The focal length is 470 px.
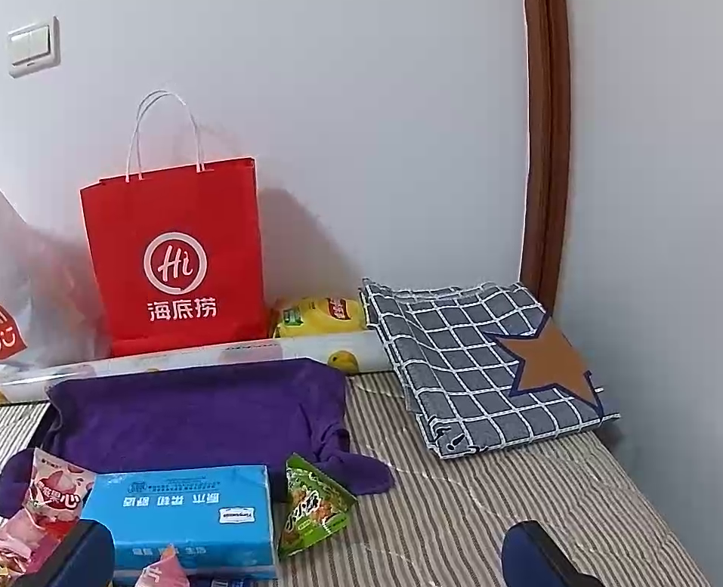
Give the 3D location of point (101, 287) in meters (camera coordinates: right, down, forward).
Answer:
(-0.344, -0.021, 0.556)

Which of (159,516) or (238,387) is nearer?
(159,516)

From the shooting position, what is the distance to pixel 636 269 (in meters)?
0.562

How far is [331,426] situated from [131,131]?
515 millimetres

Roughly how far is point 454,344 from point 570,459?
0.218 m

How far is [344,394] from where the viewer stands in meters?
0.539

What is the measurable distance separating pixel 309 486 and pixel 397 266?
472 mm

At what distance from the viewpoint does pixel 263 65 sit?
0.620 m

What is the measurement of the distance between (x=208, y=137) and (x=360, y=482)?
0.520 m

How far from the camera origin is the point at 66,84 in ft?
1.815

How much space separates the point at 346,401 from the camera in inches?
21.85

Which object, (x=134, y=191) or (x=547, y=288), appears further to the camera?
(x=547, y=288)

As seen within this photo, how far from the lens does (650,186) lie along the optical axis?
519mm

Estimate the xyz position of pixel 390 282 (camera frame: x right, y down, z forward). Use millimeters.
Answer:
(49, -19, 774)

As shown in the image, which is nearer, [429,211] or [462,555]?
[462,555]

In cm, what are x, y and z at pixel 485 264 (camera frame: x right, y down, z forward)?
(21.7, -5.6, 80.0)

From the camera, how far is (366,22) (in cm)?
62.8

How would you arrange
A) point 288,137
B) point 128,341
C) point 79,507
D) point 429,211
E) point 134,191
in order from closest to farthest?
1. point 79,507
2. point 134,191
3. point 128,341
4. point 288,137
5. point 429,211

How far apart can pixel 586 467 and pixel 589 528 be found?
0.097 m

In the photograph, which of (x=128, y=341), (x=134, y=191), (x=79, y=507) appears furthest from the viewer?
(x=128, y=341)

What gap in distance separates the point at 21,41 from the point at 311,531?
0.785 meters

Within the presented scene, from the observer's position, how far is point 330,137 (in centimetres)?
67.8

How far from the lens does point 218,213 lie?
55.2cm
